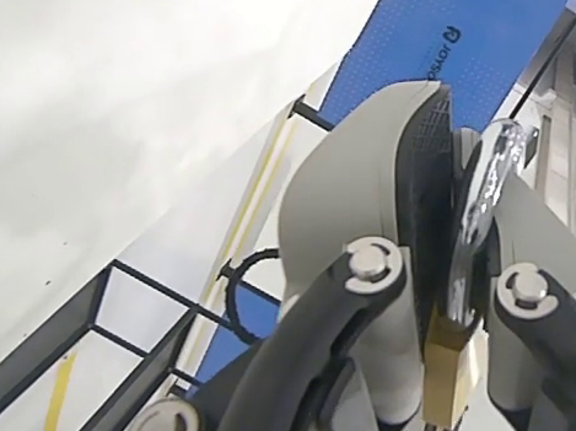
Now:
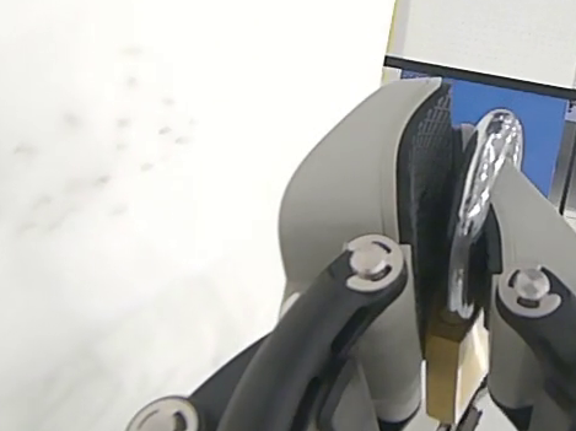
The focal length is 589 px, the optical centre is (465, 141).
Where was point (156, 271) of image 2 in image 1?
[175, 57]
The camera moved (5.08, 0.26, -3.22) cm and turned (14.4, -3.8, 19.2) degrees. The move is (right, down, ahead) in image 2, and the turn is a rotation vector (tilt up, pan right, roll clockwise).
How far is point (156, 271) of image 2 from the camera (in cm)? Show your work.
Same point in image 1: (175, 57)
Lens distortion: too large to triangulate
Depth ≈ 29.4 cm
